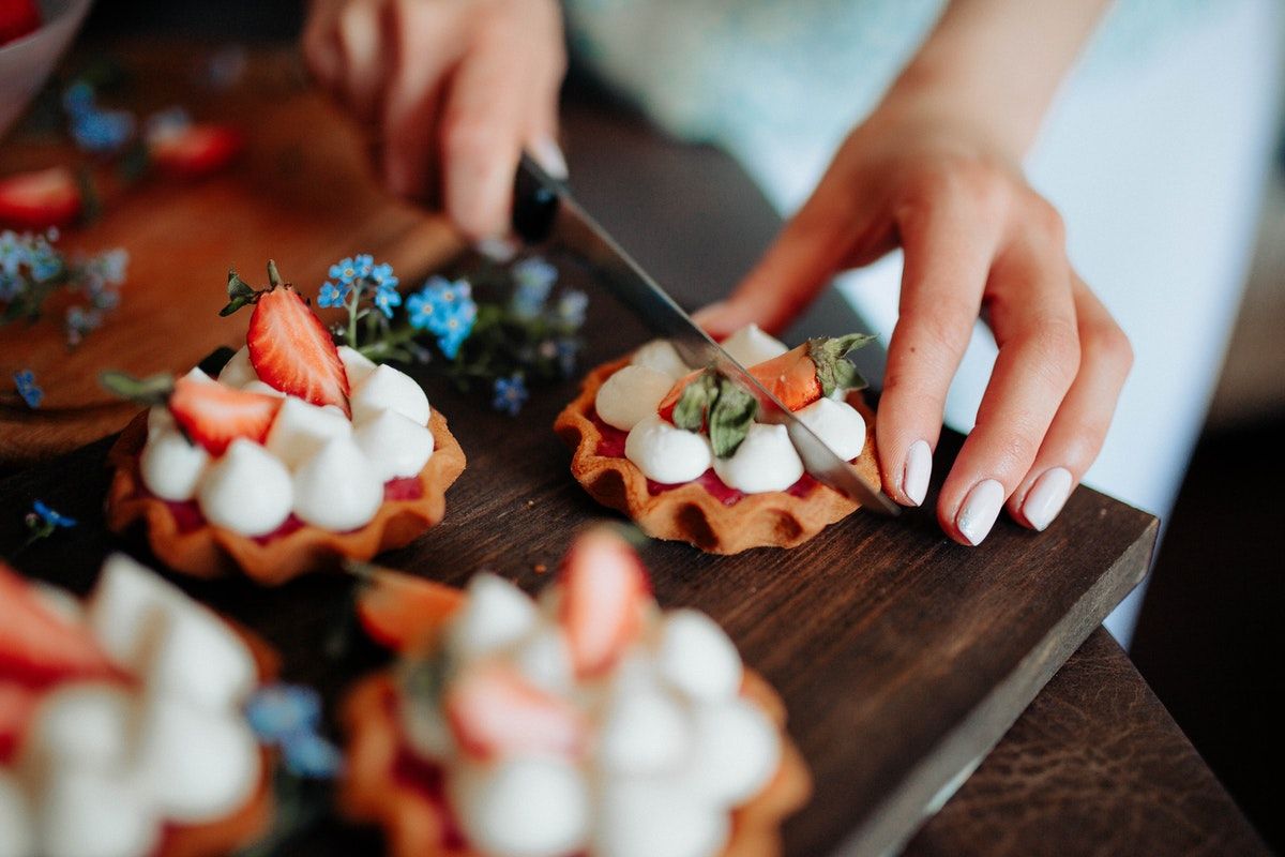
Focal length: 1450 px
1. Given the tart crust at pixel (289, 545) and the knife, return the one closer to the camera.
tart crust
2. I'm curious how wide the tart with cream peaks at pixel (282, 451) is. Measure in millimetres. Just the number.
73
3. How long does the tart crust at pixel (289, 545) measure from end to end, in millimetres? Just the number.
72
4. What's the z-distance of the strawberry slice at pixel (602, 600) from the camera, in millimetres? Just the number.
271
5. distance from camera to the tart with cream peaks at pixel (282, 451), in millimetres? Just the number.
310
